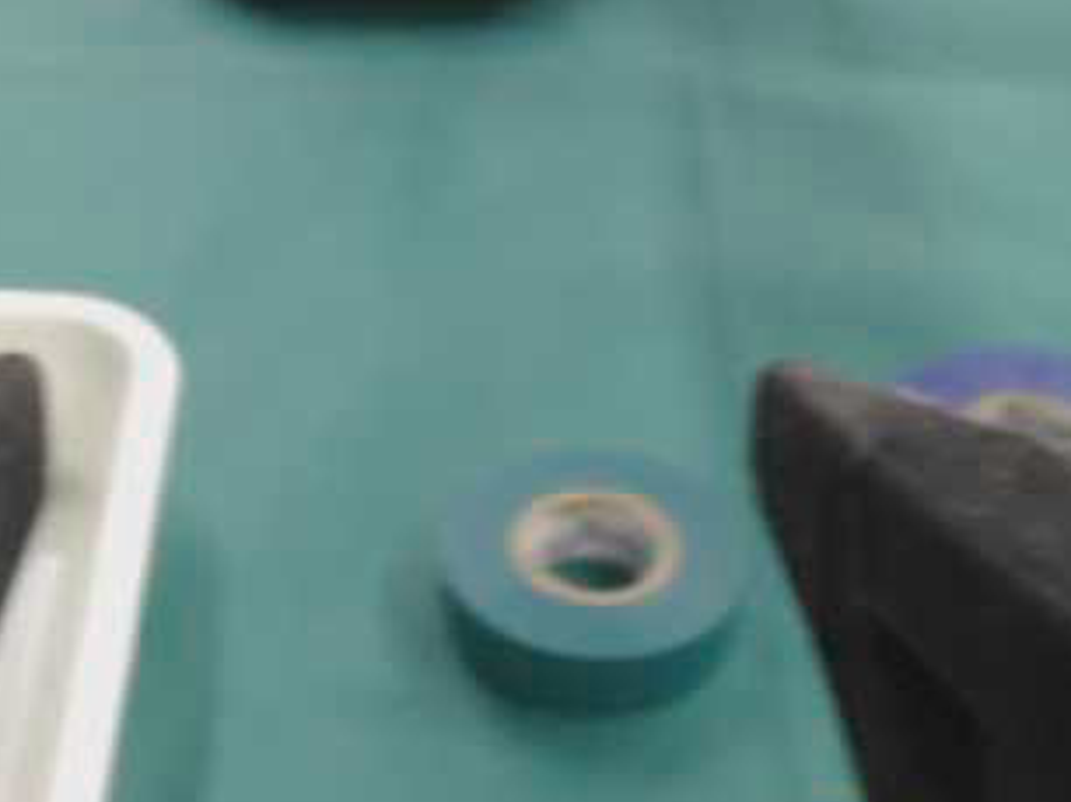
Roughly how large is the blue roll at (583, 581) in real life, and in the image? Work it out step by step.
Actual size: about 6.9 cm
Opposite edges: (446, 581), (743, 581)
Size in pixels = 743 - 446 = 297 px
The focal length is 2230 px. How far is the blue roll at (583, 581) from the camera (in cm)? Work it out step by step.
Distance from the camera = focal length * actual size / size in pixels = 2230 * 6.9 / 297 = 51.8 cm
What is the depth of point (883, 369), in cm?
60.8
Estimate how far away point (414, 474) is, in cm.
57.2
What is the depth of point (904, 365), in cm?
61.0
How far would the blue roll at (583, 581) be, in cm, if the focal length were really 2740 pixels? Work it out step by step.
Distance from the camera = focal length * actual size / size in pixels = 2740 * 6.9 / 297 = 63.7 cm
